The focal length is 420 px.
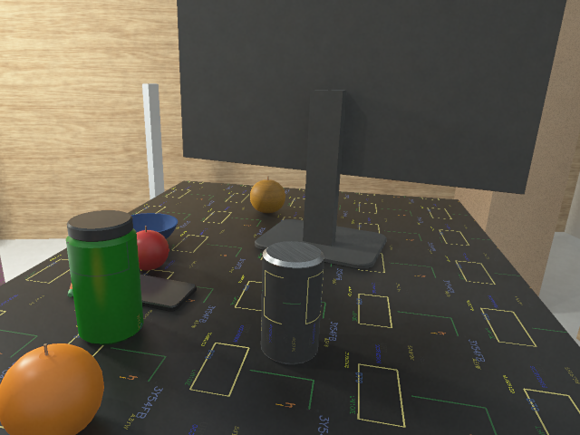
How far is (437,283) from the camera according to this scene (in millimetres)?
673

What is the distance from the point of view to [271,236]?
806 millimetres

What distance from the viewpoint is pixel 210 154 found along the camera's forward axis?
0.845 meters

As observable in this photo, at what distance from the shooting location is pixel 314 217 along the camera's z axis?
77.0 cm

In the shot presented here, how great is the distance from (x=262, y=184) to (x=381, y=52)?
0.387 metres

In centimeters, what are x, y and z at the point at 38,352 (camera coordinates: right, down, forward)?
(-21.1, 11.4, 34.1)

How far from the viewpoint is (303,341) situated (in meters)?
0.453

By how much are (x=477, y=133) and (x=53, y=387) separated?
634mm

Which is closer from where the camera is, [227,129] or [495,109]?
[495,109]

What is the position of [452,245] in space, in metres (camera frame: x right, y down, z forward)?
(0.309, 0.053, 0.833)

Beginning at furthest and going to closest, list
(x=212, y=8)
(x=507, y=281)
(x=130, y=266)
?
1. (x=212, y=8)
2. (x=507, y=281)
3. (x=130, y=266)

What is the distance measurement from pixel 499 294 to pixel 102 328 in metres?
0.549

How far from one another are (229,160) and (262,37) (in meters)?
0.234

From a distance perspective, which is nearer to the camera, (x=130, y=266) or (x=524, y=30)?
(x=130, y=266)

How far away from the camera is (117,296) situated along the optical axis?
46.0 cm

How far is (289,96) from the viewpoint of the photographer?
75.2cm

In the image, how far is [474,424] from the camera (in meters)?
0.399
